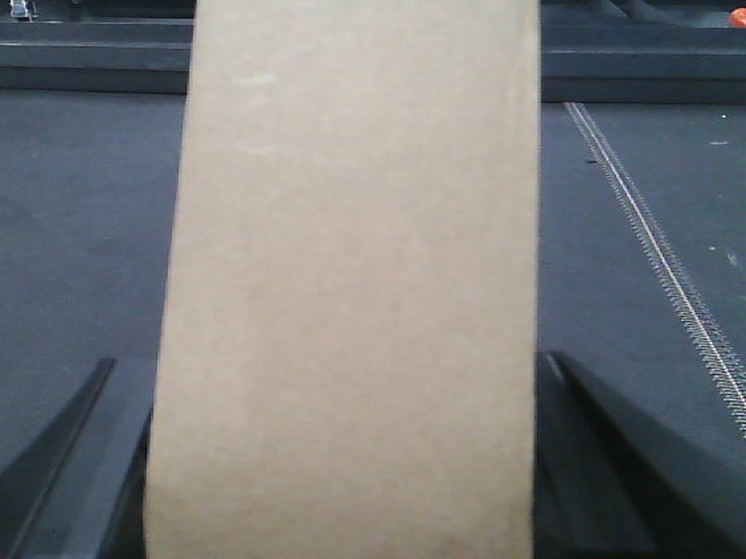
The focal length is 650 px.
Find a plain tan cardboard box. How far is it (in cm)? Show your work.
Location: (344, 403)
Edge pixels: (174, 238), (535, 246)
Size in pixels = √((535 - 174)² + (246 - 238)²) = 361 px
True size ≈ 4.7 cm
Distance from the camera = focal length · true size / size in pixels = 650 · 4.7 / 361 = 8.5 cm
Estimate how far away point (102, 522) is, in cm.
7.3
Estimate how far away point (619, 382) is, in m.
0.53
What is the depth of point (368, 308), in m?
0.08
